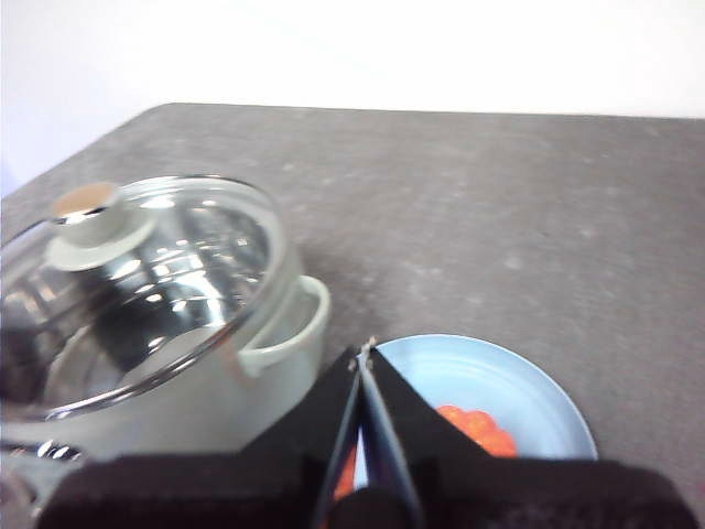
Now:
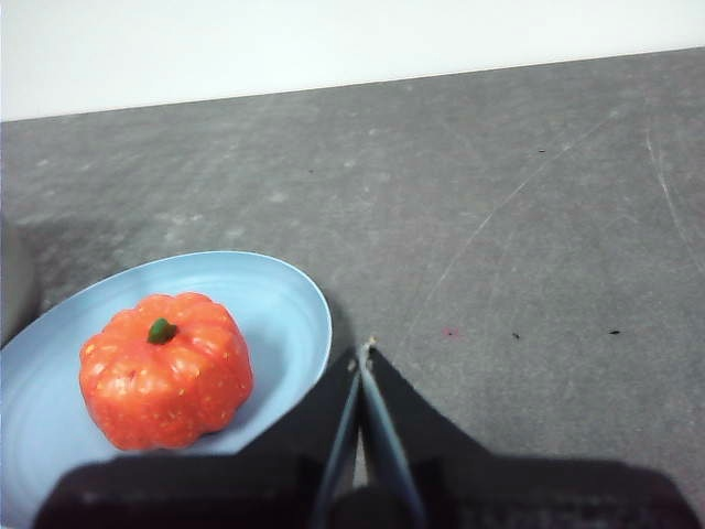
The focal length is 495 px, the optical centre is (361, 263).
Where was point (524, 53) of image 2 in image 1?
out of view
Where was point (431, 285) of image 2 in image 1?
[686, 425]
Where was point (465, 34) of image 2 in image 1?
out of view
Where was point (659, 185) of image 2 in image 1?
out of view
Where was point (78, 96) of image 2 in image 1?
[312, 92]
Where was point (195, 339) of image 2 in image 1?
hidden
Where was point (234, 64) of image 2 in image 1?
[463, 80]
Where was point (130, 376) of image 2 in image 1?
hidden
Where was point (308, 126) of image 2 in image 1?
[539, 168]
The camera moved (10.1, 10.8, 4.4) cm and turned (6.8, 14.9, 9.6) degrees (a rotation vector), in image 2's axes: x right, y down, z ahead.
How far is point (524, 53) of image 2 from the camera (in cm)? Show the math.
Match in image 1: out of view, so can't triangulate
Depth ≈ 68.8 cm
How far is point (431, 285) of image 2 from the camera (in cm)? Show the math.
Match in image 1: (686, 425)
Lens distortion: small
Corrected for the turn = (686, 425) rotated by (-6.8, -14.9, -9.6) degrees = (558, 425)
Disparity in y = 425 - 285 = 140 px
Pixels from centre = 425 - 263 = 162 px
Depth = (focal length × move down - pixels from centre × move ahead) / disparity = (495 × 10.8 - 162 × 4.4) / 140 = (5346 - 712.8) / 140 = 4633.2 / 140 = 33.1 cm
